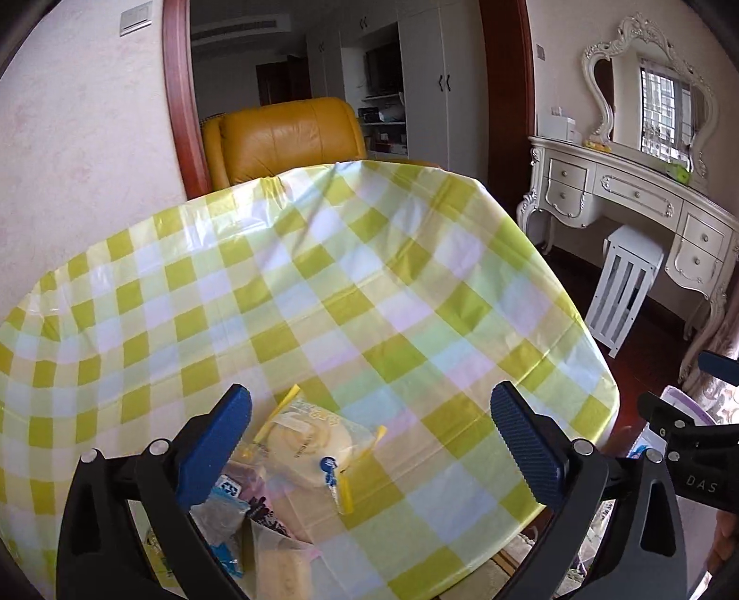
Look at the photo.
Operator: hey which is further back, the spot at 331,219 or the spot at 577,123
Robot: the spot at 577,123
Operator: Measure how much further back the spot at 218,84 is relative to the spot at 521,456. Answer in millimeters.
Robot: 3038 mm
Operator: Is the spot at 617,283 at a shallower depth than the spot at 383,263? Write 1 for yes and 0 for no.
Robot: 0
Operator: Along the viewing direction, how far away is the spot at 488,467? Answer in millimeters.
Robot: 212 mm
